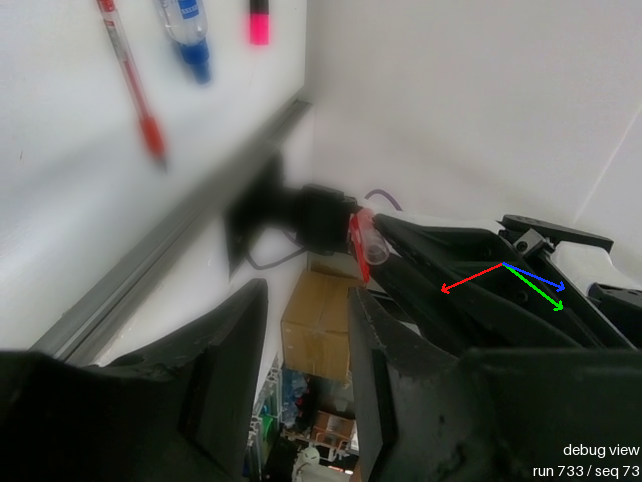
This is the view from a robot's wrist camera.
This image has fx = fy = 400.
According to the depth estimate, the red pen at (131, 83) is 28.1 centimetres from the camera.
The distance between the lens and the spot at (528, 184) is 73.9 centimetres.
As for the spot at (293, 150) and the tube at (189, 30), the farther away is the spot at (293, 150).
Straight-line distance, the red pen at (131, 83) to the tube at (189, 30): 6.2 centimetres.
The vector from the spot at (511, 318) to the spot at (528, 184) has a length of 67.5 centimetres.
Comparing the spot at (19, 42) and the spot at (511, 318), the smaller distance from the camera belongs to the spot at (511, 318).
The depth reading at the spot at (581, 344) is 15.9 centimetres.
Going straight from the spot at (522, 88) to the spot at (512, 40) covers 7.9 centimetres.
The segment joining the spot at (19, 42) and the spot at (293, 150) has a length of 50.7 centimetres.
